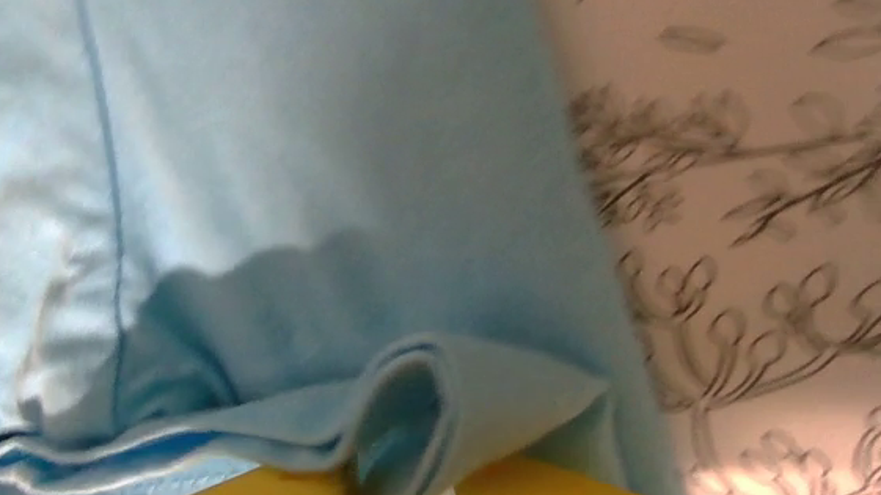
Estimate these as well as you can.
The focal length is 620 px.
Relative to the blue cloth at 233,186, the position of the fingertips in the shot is lower.
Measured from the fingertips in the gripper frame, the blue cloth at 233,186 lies 0.024 m left, 0.040 m up and 0.015 m forward.
